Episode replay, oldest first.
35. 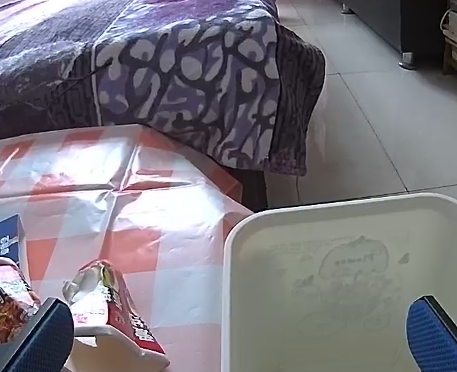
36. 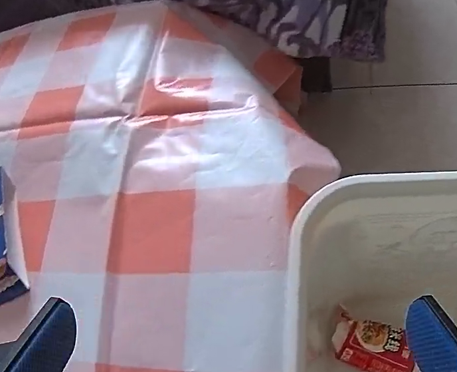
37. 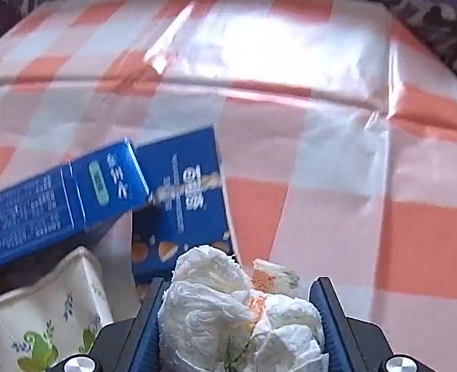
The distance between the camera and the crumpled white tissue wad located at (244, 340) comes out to 9.5 centimeters.
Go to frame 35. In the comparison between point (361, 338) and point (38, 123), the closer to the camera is point (361, 338).
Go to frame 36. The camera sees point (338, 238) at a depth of 26.9 centimeters.
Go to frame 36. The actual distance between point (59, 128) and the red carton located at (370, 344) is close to 35.8 centimeters.
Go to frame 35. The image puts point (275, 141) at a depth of 60.2 centimeters.
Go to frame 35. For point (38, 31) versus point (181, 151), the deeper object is point (38, 31).
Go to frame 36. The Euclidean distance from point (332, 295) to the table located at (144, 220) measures 22.0 centimeters.
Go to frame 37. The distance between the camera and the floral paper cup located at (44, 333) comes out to 18.4 centimeters.
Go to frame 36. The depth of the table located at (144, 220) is 25.8 centimeters.
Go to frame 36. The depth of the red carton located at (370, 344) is 38.0 centimeters.
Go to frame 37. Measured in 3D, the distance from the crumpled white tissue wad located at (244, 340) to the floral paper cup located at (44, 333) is 13.7 centimeters.
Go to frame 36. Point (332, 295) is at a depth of 38.7 centimeters.
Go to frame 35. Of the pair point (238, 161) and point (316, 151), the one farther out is point (316, 151).
